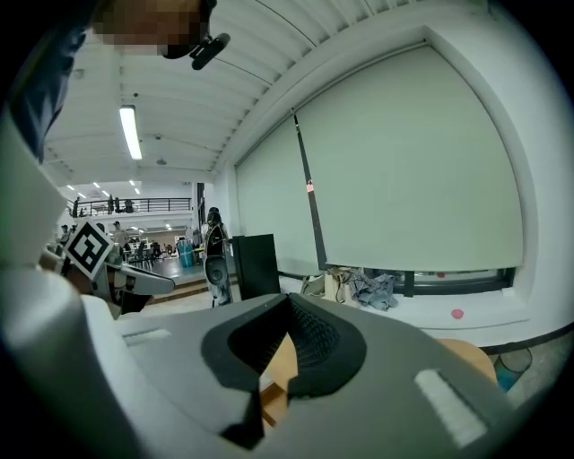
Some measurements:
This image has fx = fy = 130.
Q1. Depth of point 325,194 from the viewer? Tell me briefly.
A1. The camera sees point 325,194 at a depth of 1284mm.

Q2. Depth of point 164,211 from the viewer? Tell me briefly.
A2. The camera sees point 164,211 at a depth of 6093mm.

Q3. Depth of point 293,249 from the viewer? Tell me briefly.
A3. The camera sees point 293,249 at a depth of 1628mm.

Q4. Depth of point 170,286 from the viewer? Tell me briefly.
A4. The camera sees point 170,286 at a depth of 172mm.

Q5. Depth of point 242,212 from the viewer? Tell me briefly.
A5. The camera sees point 242,212 at a depth of 2529mm.

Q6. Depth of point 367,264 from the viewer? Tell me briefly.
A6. The camera sees point 367,264 at a depth of 1044mm.

